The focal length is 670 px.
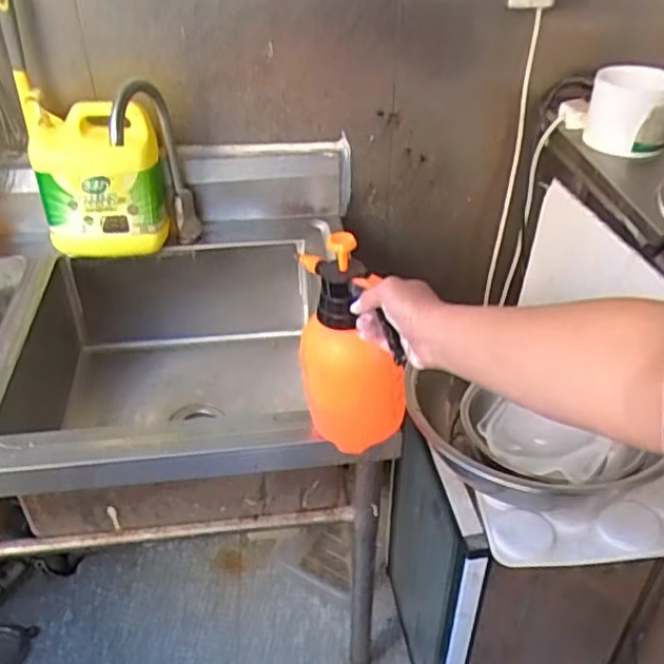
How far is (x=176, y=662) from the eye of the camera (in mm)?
1501

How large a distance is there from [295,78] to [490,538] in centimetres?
95.1

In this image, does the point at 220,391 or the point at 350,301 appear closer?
the point at 350,301

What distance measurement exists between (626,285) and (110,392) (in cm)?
103.1

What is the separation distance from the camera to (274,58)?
1305 mm

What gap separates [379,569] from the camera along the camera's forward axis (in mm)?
1640

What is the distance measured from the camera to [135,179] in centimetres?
124.0

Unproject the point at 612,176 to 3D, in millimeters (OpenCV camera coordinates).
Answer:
(470, -260, 1118)

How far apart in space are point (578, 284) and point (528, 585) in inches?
19.92

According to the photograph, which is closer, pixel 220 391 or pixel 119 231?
pixel 119 231

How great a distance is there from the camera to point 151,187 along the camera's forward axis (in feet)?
4.16

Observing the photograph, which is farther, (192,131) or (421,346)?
(192,131)

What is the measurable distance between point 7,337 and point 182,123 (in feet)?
1.79

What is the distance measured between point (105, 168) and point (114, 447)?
0.57 metres

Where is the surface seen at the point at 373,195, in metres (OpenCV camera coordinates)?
(0.095, -0.312, 1.529)

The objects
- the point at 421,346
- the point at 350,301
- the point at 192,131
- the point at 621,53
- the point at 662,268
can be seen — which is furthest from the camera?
the point at 621,53

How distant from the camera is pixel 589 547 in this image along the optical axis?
2.905 feet

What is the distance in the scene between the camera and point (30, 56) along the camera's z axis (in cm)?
125.7

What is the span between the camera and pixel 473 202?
1.55 metres

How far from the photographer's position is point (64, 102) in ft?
4.38

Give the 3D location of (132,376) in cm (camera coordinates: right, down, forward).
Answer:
(-43.1, 9.7, 144.2)

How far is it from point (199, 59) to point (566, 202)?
2.506 feet

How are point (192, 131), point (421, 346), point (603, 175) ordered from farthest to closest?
point (192, 131)
point (603, 175)
point (421, 346)
